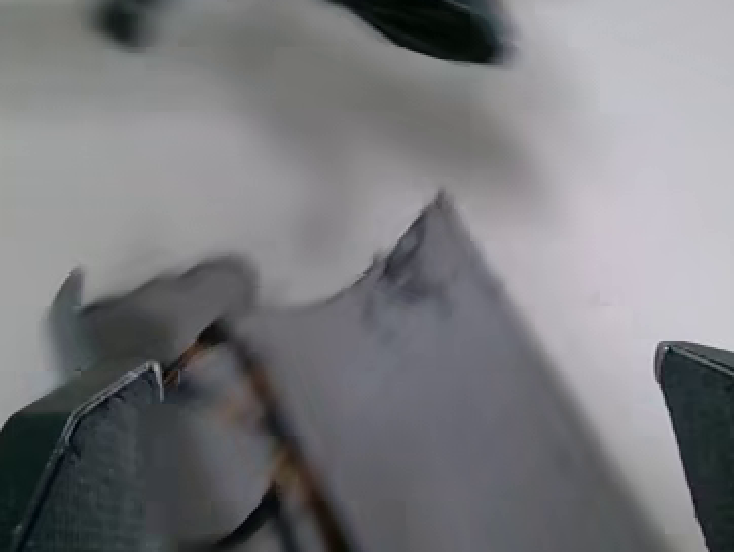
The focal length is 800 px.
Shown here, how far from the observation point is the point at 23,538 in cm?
6.1

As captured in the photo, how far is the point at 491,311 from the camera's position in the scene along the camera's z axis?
25.6 cm

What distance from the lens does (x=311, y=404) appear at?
224 millimetres

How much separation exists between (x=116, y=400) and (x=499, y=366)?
0.17m

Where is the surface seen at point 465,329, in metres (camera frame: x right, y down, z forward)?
(0.030, 0.017, 0.250)

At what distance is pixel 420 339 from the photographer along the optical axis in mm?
245

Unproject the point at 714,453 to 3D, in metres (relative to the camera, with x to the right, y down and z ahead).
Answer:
(0.039, 0.020, 0.089)

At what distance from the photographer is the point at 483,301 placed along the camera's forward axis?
25.9 cm

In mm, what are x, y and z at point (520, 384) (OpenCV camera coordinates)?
(45, 33, 239)

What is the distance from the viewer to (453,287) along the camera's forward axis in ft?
0.86

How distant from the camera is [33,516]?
0.205 feet

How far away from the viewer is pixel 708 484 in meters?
0.09

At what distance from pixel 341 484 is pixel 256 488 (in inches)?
0.90

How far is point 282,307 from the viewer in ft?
0.80

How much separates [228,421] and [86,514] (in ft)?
0.48
